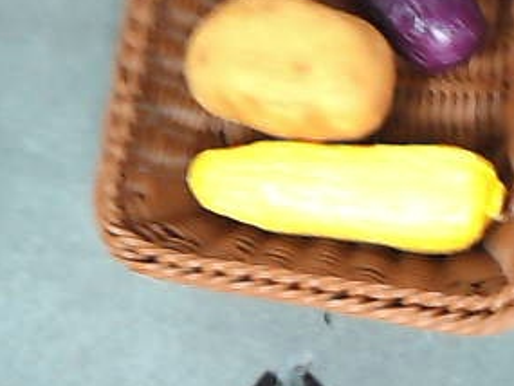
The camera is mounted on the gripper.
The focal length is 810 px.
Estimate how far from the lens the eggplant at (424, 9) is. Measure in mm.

321 millimeters

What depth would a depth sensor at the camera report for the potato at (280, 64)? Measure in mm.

315 millimeters

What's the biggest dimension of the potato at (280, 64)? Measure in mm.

86 millimeters

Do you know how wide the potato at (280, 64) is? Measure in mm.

55 millimeters

